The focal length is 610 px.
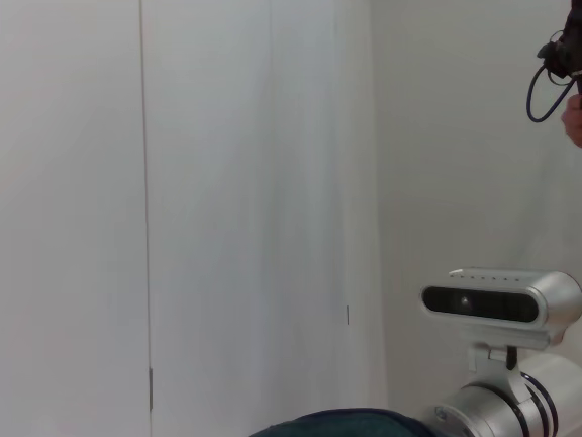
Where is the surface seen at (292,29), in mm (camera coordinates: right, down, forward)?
(3, -332, 1084)

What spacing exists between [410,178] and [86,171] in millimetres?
1122

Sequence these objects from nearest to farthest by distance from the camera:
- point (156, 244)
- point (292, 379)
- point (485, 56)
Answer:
point (156, 244) < point (292, 379) < point (485, 56)

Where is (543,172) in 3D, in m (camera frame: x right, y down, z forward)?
(0.577, -0.106, 1.427)

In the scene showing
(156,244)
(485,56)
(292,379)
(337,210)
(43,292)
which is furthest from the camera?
(485,56)

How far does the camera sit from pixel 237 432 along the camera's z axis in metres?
0.830

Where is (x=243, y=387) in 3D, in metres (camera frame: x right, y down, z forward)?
(-0.066, 0.232, 0.847)

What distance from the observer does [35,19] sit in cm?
51.8

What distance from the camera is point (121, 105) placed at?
623 mm

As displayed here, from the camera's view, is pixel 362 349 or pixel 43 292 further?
pixel 362 349

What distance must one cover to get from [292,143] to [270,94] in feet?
0.376

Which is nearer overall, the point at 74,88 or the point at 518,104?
the point at 74,88

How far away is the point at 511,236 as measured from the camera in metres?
1.456

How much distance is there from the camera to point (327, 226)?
1.224 meters

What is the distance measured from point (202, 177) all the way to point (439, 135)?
925 millimetres

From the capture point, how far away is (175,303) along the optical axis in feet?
2.290

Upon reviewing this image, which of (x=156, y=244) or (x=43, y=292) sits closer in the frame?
(x=43, y=292)

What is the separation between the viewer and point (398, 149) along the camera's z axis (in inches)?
62.57

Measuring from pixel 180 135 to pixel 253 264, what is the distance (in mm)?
250

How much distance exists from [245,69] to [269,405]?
50.0cm

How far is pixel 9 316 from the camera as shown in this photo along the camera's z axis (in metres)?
0.480

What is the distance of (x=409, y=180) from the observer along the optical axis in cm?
157.5

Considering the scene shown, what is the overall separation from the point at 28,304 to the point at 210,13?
471 mm
